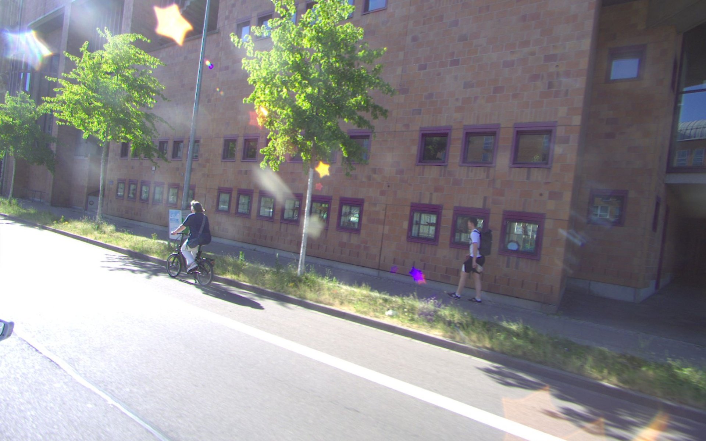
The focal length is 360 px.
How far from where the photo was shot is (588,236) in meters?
10.7

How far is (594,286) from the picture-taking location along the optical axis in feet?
34.7

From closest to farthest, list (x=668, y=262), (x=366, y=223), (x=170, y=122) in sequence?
(x=366, y=223)
(x=668, y=262)
(x=170, y=122)

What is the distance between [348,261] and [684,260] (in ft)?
61.6

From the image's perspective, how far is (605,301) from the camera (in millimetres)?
9830

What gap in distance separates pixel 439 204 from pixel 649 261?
6459mm

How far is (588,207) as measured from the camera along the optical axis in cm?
1073

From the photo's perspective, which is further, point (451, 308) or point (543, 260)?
point (543, 260)

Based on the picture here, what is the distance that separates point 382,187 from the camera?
10417 millimetres

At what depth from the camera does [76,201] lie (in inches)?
946

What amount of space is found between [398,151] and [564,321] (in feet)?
18.7

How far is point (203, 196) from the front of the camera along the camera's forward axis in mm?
14957

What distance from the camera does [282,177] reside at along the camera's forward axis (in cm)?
1255

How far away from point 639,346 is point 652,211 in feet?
18.5

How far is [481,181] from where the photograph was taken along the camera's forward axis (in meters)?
8.90

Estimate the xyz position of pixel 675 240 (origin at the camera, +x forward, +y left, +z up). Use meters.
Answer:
(14.30, -12.64, -0.38)

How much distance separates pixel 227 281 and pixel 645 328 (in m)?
8.89

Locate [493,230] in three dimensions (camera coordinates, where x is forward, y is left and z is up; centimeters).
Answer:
(828, -316, -1)

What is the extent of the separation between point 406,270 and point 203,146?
1025 centimetres

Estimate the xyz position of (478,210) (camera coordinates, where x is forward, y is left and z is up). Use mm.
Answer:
(8908, -3033, 486)

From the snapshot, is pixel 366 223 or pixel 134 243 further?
pixel 134 243

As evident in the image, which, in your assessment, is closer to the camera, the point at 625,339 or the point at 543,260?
the point at 625,339

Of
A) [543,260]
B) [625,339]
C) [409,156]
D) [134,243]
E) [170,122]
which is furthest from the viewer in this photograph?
[170,122]
